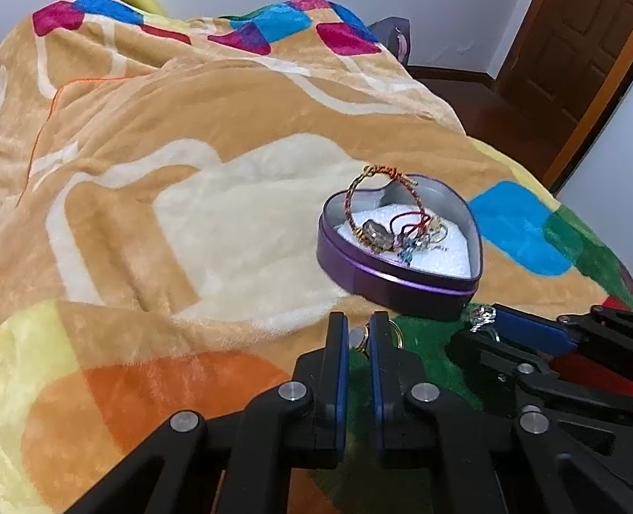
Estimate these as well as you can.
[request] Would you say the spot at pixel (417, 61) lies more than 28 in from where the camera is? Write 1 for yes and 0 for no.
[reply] 1
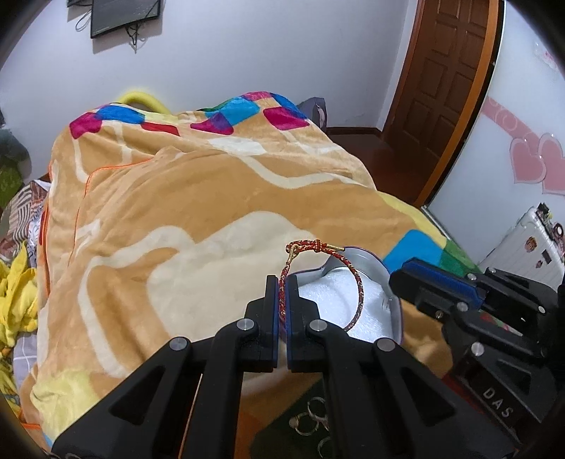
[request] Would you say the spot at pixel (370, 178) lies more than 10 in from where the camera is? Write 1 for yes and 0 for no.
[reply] 1
